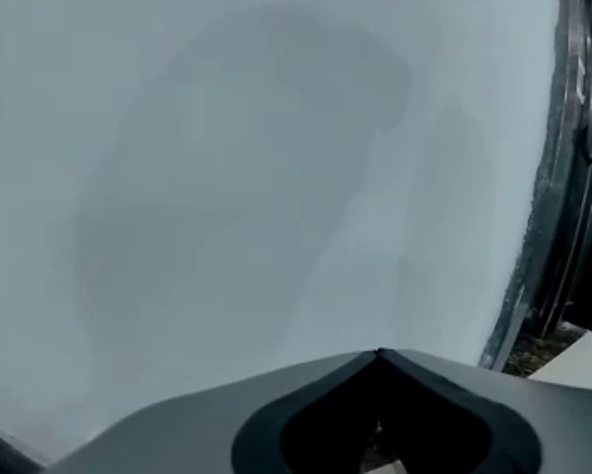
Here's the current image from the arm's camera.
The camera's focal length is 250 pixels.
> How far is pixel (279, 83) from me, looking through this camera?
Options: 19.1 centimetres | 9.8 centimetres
19.1 centimetres
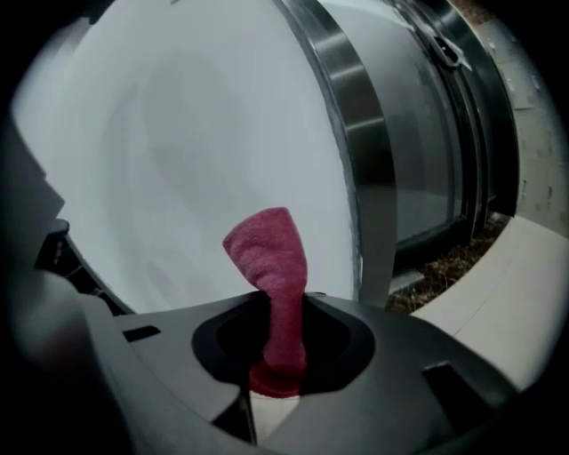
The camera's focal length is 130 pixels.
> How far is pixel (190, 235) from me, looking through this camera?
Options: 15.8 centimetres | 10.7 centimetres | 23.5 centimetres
23.5 centimetres
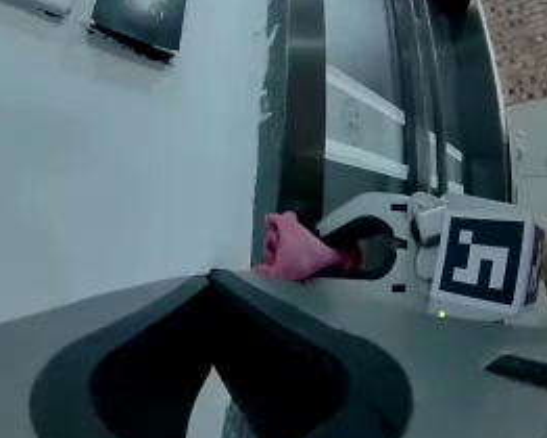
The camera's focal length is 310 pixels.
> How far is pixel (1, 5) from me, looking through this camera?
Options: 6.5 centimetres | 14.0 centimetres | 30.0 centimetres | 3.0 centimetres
14.0 centimetres
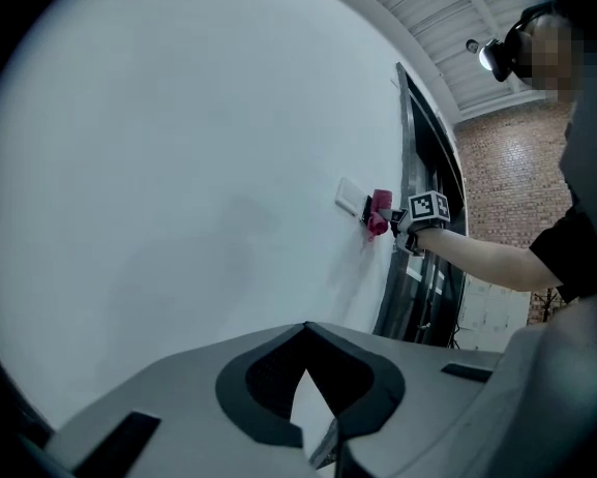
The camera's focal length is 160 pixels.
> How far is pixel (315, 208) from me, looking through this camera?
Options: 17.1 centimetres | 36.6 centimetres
36.6 centimetres
